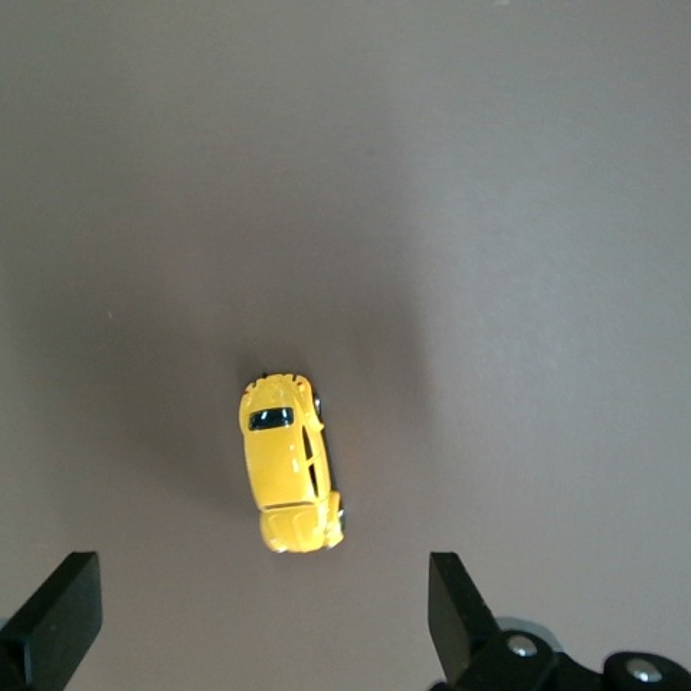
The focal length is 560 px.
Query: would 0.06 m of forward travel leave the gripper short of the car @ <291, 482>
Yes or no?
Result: yes
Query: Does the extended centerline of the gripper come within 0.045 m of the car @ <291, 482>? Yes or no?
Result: yes
